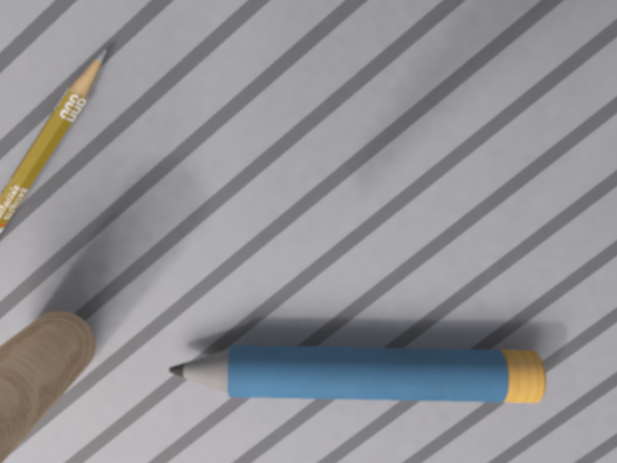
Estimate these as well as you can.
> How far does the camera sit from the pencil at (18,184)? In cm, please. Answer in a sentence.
The estimated depth of the pencil at (18,184) from the camera is 18.8 centimetres.
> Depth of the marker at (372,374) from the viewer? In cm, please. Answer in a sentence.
The marker at (372,374) lies at roughly 19.0 centimetres from the camera.
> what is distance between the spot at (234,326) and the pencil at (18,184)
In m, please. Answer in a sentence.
As the crow flies, the spot at (234,326) to the pencil at (18,184) is 0.088 metres.
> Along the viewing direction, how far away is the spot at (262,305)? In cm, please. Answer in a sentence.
Measured from the camera, the spot at (262,305) is 20.3 centimetres away.
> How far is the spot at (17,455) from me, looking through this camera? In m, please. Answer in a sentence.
The spot at (17,455) sits 0.213 metres from the camera.
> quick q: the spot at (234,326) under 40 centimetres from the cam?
yes
